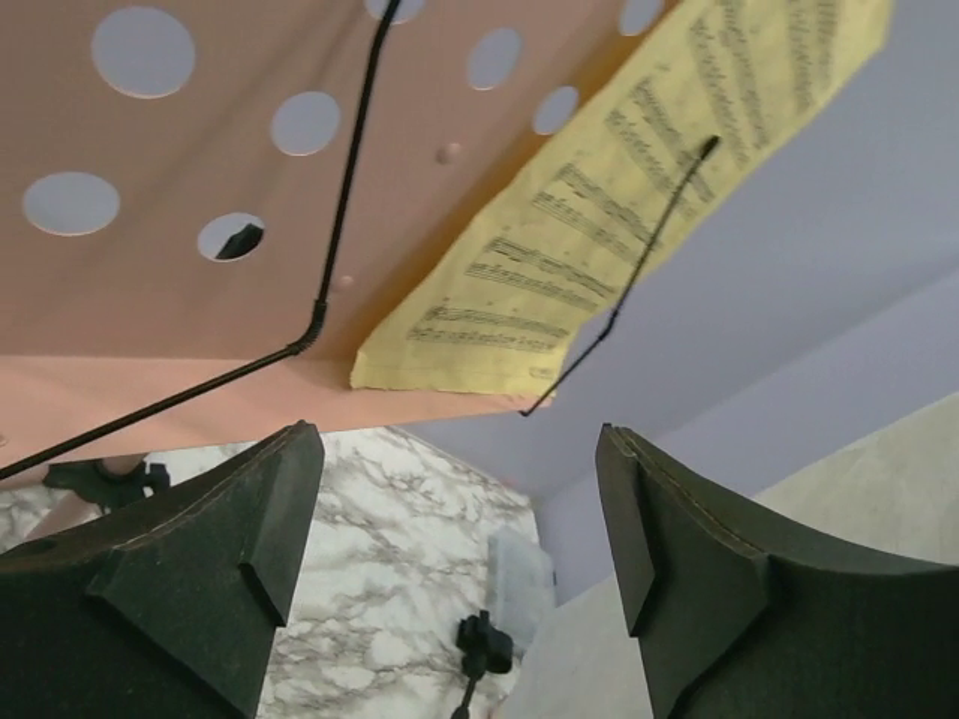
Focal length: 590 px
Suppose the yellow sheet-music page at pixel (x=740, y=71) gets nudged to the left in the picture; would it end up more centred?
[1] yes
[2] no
1
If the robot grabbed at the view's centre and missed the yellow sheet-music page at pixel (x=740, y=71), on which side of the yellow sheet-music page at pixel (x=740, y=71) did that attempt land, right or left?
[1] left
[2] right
1
